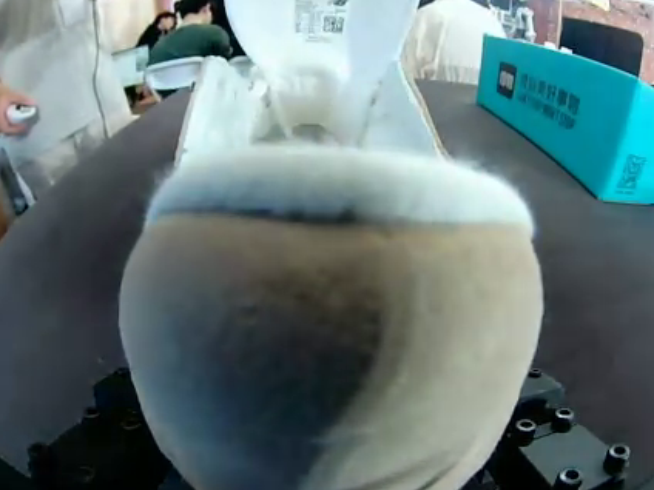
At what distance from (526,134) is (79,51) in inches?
38.90

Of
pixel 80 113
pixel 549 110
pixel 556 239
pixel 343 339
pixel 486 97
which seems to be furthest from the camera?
pixel 80 113

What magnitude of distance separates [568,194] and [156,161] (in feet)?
1.48

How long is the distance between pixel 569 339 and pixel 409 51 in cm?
109.2

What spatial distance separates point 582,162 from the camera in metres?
0.28

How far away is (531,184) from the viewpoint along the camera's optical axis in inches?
10.84

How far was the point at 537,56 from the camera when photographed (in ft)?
1.04

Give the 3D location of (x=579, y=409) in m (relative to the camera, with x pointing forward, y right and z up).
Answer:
(0.106, 0.120, -0.080)

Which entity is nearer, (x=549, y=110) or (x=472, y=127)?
(x=549, y=110)

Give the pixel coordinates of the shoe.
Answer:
(332,322)

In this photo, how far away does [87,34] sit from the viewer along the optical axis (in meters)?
0.54

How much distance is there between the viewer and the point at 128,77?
1983 mm

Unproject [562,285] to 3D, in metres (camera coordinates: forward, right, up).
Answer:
(0.170, 0.152, -0.028)

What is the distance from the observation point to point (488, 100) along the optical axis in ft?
1.58

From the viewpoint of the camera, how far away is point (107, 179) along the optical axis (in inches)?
11.86

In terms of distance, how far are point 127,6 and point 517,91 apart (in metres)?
4.08

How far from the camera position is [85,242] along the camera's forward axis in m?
0.21

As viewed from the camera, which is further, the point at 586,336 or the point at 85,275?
the point at 85,275
